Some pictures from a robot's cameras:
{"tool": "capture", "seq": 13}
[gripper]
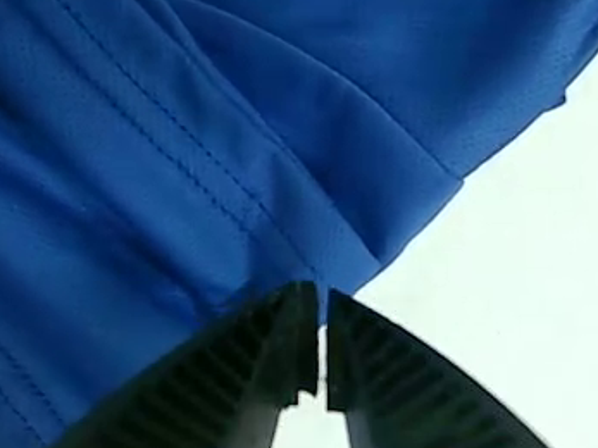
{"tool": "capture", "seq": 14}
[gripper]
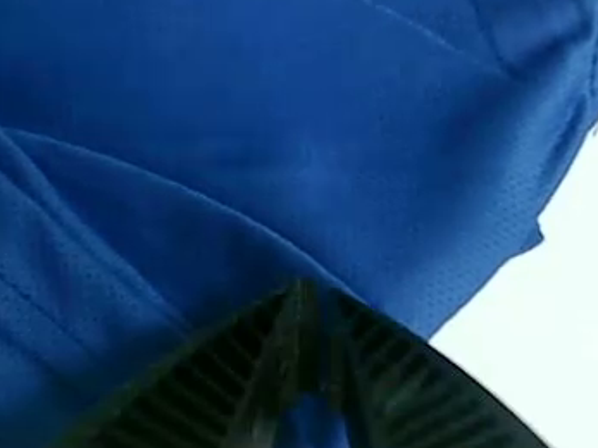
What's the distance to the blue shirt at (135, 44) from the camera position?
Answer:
5 in
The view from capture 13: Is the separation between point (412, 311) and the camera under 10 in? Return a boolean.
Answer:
true
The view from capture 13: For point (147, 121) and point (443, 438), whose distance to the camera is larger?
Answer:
point (147, 121)
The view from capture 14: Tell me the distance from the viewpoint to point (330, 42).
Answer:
6 in
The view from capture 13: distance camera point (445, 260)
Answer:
7 in
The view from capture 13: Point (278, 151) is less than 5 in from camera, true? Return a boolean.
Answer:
false
